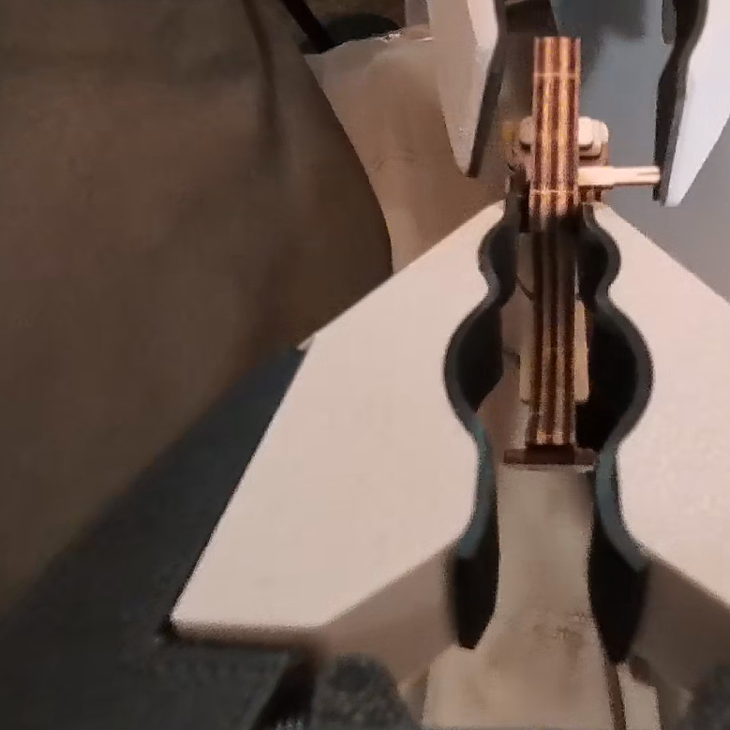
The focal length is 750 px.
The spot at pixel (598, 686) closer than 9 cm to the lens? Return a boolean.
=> false
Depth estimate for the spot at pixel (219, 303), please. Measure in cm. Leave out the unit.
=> 26.1
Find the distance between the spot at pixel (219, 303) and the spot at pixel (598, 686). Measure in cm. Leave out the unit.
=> 16.7
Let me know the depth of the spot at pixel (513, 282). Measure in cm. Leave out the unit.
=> 12.2
